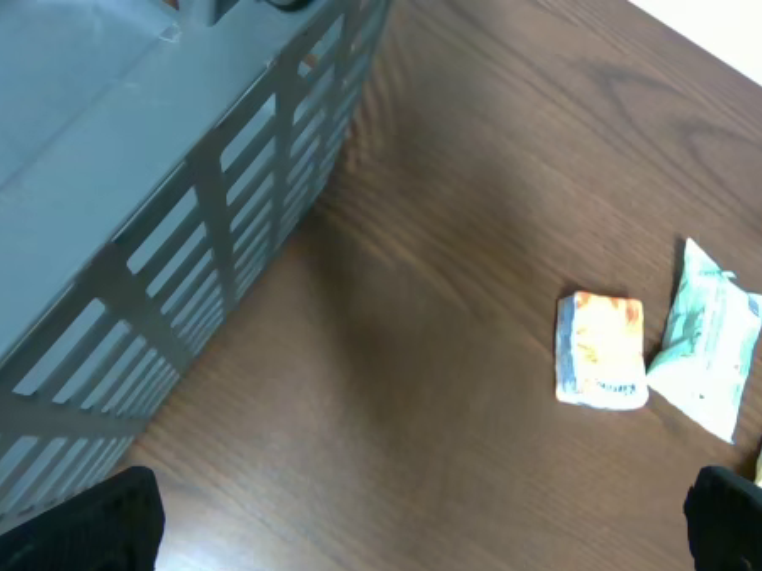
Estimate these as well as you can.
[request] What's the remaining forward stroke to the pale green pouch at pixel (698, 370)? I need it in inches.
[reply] roughly 9.3 inches
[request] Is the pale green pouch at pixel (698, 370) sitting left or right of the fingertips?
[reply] right
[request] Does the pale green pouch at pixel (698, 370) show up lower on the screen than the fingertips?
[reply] no
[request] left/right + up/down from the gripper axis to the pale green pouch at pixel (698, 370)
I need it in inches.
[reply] 7.3 inches right; 5.0 inches down
